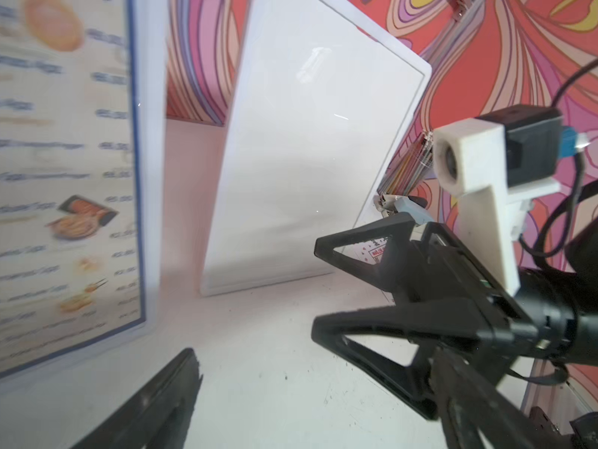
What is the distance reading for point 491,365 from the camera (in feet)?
0.376

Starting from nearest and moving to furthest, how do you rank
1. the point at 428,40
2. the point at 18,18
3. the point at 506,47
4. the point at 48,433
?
the point at 18,18 → the point at 48,433 → the point at 506,47 → the point at 428,40

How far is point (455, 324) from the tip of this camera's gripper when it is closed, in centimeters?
7.2

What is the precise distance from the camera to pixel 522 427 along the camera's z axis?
0.191 ft

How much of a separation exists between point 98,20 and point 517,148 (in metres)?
0.211

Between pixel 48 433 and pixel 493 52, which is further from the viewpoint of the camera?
pixel 493 52

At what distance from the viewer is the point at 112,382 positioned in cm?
22.9

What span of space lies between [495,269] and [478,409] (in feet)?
0.335

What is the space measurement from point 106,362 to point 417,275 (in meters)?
0.278

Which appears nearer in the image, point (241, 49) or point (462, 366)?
point (462, 366)

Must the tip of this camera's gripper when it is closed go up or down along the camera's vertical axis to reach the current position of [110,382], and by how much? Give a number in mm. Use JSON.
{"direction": "down", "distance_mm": 78}

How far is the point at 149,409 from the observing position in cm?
7.1

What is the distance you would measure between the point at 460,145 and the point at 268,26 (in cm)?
15.3

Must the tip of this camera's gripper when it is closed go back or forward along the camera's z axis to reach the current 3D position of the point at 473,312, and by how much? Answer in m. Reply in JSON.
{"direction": "forward", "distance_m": 0.023}

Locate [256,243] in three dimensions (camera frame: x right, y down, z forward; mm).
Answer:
(-49, 20, 296)

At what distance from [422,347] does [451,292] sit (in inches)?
1.47

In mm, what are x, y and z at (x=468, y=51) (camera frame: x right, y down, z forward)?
(463, -442, 648)

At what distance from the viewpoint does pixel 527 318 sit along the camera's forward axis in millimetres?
118

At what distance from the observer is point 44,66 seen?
0.406ft

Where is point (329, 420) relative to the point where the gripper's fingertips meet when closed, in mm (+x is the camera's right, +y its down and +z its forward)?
(29, 158, 189)

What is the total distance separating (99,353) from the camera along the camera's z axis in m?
0.237

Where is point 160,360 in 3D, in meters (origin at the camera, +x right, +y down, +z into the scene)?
(-0.133, 0.123, 0.253)

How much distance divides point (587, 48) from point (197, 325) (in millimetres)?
868

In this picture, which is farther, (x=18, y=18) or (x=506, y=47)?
(x=506, y=47)

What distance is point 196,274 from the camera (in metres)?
0.320

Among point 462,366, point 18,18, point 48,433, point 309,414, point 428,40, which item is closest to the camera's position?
point 462,366

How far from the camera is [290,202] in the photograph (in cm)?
28.8
